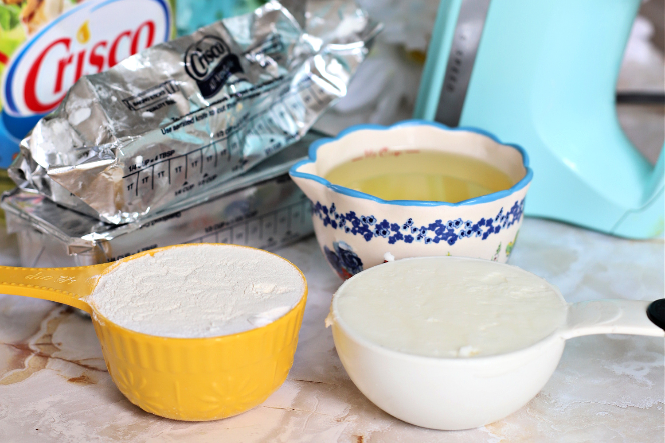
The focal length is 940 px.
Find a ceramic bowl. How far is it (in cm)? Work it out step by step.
Position in the image: (411, 220)
Edge pixels: (311, 200), (525, 196)
Apparent span = √((525 - 311)² + (200 - 196)²) = 214 px
True span ≈ 9.2 cm
Depth = focal length · true span / apparent span = 940 · 9.2 / 214 = 40.4 cm
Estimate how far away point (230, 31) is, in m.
0.463
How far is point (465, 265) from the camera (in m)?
0.385
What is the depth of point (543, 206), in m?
0.518
